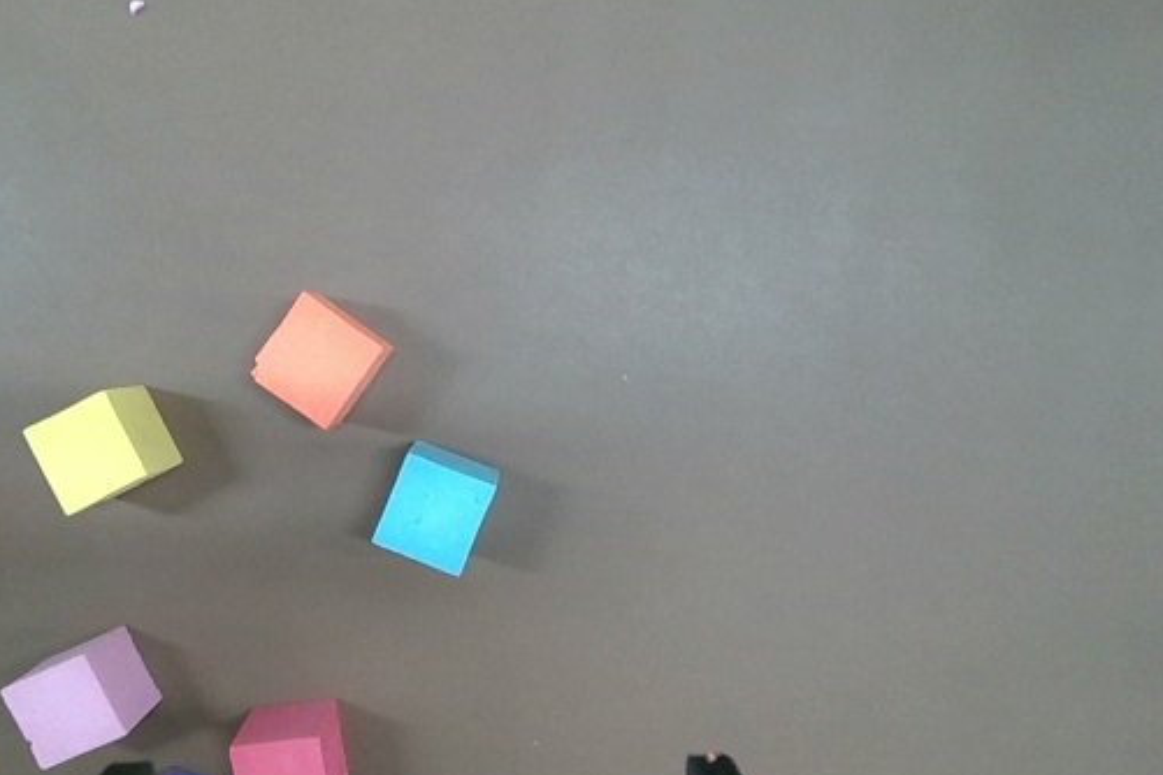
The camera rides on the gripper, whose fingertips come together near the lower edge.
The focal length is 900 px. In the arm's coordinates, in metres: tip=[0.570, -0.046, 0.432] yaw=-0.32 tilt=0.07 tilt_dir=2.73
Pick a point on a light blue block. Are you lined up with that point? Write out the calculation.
Light blue block: at (444, 490)
Where the gripper would land: (507, 460)
Offset right in the picture ≈ -0.035 m
Offset up in the picture ≈ -0.011 m
Picture right, in the arm's axes = (cos(yaw), sin(yaw)) = (cos(-0.32), sin(-0.32)) = (0.949, -0.315)
Picture up, in the arm's axes = (-sin(yaw), cos(yaw)) = (0.315, 0.949)
Move = offset right × picture right + offset up × picture up = -0.035 × (0.949, -0.315) + (-0.011) × (0.315, 0.949) = (-0.037, 0.001) m
Goal = tip + move = (0.570, -0.046) + (-0.037, 0.001) = (0.533, -0.045) m
Distance to move = √((-0.037)² + 0.001²) = 0.037 m
Lined up (within 0.02 m)? 0.037 ≥ 0.02, so no
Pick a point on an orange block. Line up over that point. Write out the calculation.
Orange block: at (321, 358)
Where the gripper would land: (507, 460)
Offset right in the picture ≈ -0.107 m
Offset up in the picture ≈ 0.070 m
Picture right, in the arm's axes = (cos(yaw), sin(yaw)) = (cos(-0.32), sin(-0.32)) = (0.949, -0.315)
Picture up, in the arm's axes = (-sin(yaw), cos(yaw)) = (0.315, 0.949)
Move = offset right × picture right + offset up × picture up = -0.107 × (0.949, -0.315) + 0.070 × (0.315, 0.949) = (-0.079, 0.100) m
Goal = tip + move = (0.570, -0.046) + (-0.079, 0.100) = (0.491, 0.054) m
Distance to move = √((-0.079)² + 0.100²) = 0.127 m
Lined up already (within 0.02 m)? 0.127 ≥ 0.02, so no
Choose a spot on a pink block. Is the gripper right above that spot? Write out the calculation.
Pink block: at (289, 769)
Where the gripper would land: (507, 460)
Offset right in the picture ≈ -0.138 m
Offset up in the picture ≈ -0.189 m
Picture right, in the arm's axes = (cos(yaw), sin(yaw)) = (cos(-0.32), sin(-0.32)) = (0.949, -0.315)
Picture up, in the arm's axes = (-sin(yaw), cos(yaw)) = (0.315, 0.949)
Move = offset right × picture right + offset up × picture up = -0.138 × (0.949, -0.315) + (-0.189) × (0.315, 0.949) = (-0.190, -0.136) m
Goal = tip + move = (0.570, -0.046) + (-0.190, -0.136) = (0.380, -0.182) m
Distance to move = √((-0.190)² + (-0.136)²) = 0.234 m
Lined up (within 0.02 m)? 0.234 ≥ 0.02, so no
